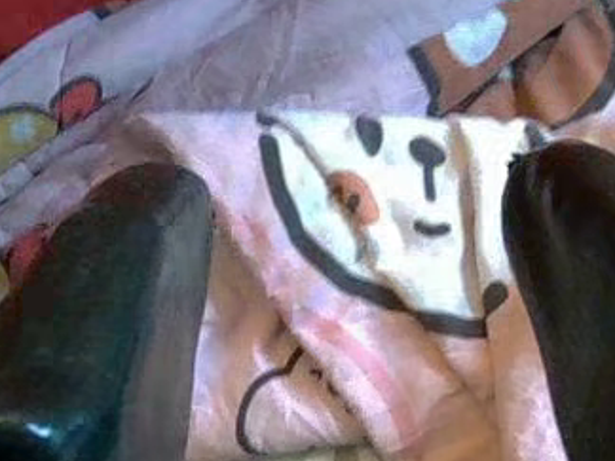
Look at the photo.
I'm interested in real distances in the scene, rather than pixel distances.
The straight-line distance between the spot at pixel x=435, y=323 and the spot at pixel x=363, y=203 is 6.5 centimetres.
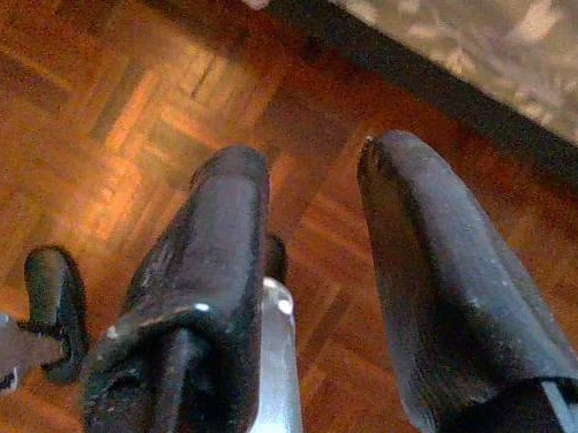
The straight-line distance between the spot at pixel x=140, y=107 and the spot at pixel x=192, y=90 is 7.9 centimetres.
